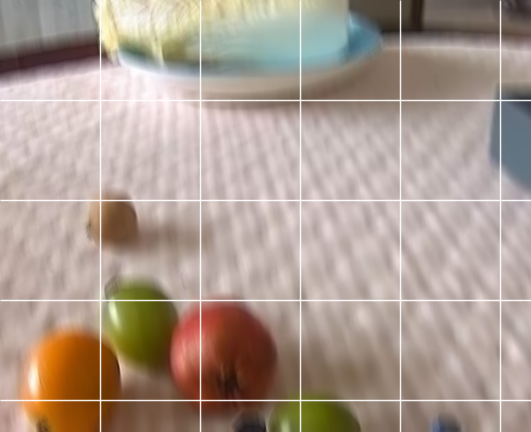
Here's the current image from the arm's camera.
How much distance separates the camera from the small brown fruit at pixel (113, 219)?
26.2 centimeters
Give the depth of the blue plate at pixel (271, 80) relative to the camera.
39.2 centimeters
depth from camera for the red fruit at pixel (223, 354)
17.5 centimeters
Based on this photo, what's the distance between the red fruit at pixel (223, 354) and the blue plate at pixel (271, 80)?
25.3 centimeters
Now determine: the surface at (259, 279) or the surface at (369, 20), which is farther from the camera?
the surface at (369, 20)
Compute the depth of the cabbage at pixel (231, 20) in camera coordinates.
42.1 centimeters
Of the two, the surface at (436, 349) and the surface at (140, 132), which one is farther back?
the surface at (140, 132)
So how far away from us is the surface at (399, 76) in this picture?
46.3 centimeters
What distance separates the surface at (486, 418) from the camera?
17.7 centimeters
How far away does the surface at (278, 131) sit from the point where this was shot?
37.3 centimeters
